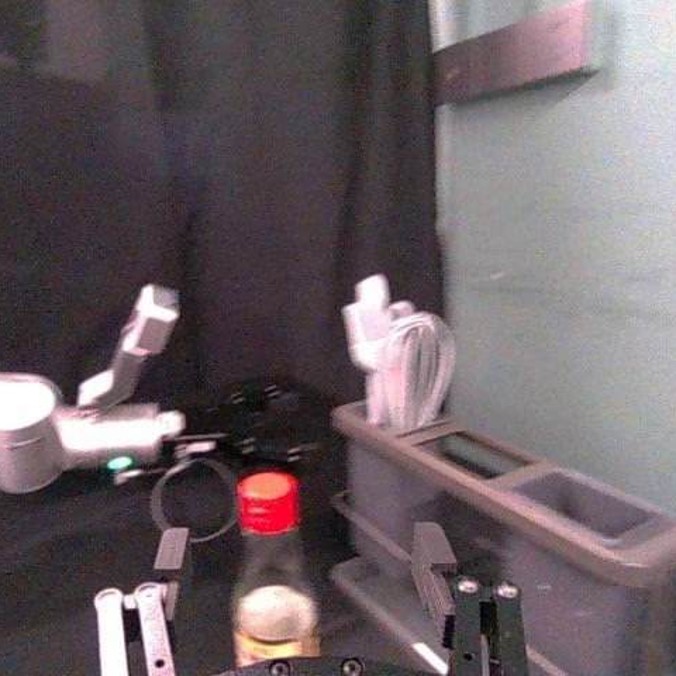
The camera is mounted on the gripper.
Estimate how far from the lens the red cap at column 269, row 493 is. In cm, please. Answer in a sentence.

From where the picture was taken, the red cap at column 269, row 493 is about 30.2 cm away.

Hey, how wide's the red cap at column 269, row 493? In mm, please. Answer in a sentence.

For the red cap at column 269, row 493, the width is 32 mm.

